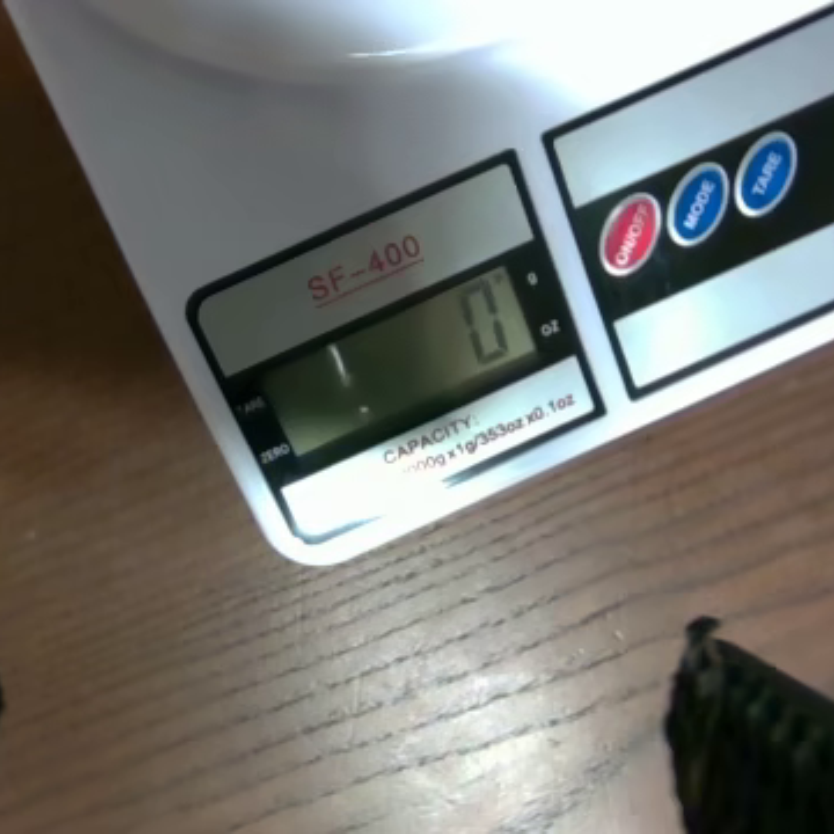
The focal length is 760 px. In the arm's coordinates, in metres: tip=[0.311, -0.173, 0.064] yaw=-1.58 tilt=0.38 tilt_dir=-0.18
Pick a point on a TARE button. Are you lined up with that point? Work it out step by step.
TARE button: pixel (772, 161)
Spot straight below the gripper: (314, 559)
Gap right in the image ~ 0.088 m
Gap up in the image ~ 0.079 m
Image right, in the arm's axes = (cos(yaw), sin(yaw)) = (cos(-1.58), sin(-1.58)) = (-0.009, -1.000)
Image up, in the arm's axes = (-sin(yaw), cos(yaw)) = (1.000, -0.009)
Move = gap right * image right + gap up * image up = 0.088 * (-0.009, -1.000) + 0.079 * (1.000, -0.009) = (0.078, -0.089) m
Target = tip + move = (0.311, -0.173) + (0.078, -0.089) = (0.389, -0.262) m
Length of the move = sqrt(0.078**2 + (-0.089)**2) = 0.118 m
Lined up (within 0.02 m)? 0.118 >= 0.02, so no
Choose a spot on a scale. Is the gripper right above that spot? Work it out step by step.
Scale: pixel (499, 218)
Spot straight below the gripper: (314, 559)
Gap right in the image ~ 0.034 m
Gap up in the image ~ 0.066 m
Image right, in the arm's axes = (cos(yaw), sin(yaw)) = (cos(-1.58), sin(-1.58)) = (-0.009, -1.000)
Image up, in the arm's axes = (-sin(yaw), cos(yaw)) = (1.000, -0.009)
Move = gap right * image right + gap up * image up = 0.034 * (-0.009, -1.000) + 0.066 * (1.000, -0.009) = (0.066, -0.035) m
Target = tip + move = (0.311, -0.173) + (0.066, -0.035) = (0.377, -0.208) m
Length of the move = sqrt(0.066**2 + (-0.035)**2) = 0.075 m
Lined up (within 0.02 m)? 0.075 >= 0.02, so no
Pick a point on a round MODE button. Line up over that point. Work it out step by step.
Round MODE button: pixel (633, 228)
Spot straight below the gripper: (314, 559)
Gap right in the image ~ 0.061 m
Gap up in the image ~ 0.066 m
Image right, in the arm's axes = (cos(yaw), sin(yaw)) = (cos(-1.58), sin(-1.58)) = (-0.009, -1.000)
Image up, in the arm's axes = (-sin(yaw), cos(yaw)) = (1.000, -0.009)
Move = gap right * image right + gap up * image up = 0.061 * (-0.009, -1.000) + 0.066 * (1.000, -0.009) = (0.065, -0.062) m
Target = tip + move = (0.311, -0.173) + (0.065, -0.062) = (0.376, -0.235) m
Length of the move = sqrt(0.065**2 + (-0.062)**2) = 0.090 m
Lined up already (within 0.02 m)? 0.090 >= 0.02, so no
